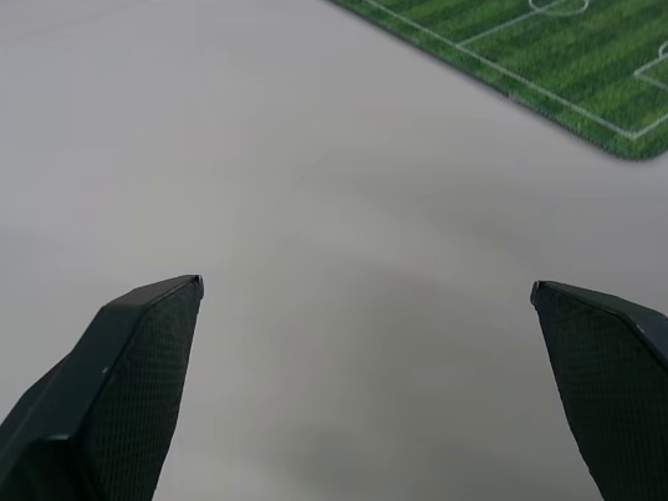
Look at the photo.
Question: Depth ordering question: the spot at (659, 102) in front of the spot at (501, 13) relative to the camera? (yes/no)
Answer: yes

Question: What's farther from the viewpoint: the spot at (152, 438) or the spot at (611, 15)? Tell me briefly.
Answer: Farther: the spot at (611, 15)

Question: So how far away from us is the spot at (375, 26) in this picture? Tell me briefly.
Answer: 283 mm, roughly.

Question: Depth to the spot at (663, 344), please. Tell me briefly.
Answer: 67 mm from the camera.

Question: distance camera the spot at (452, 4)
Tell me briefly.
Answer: 291 mm.

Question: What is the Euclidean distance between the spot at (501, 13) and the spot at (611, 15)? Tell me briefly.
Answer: Somewhere around 59 mm.

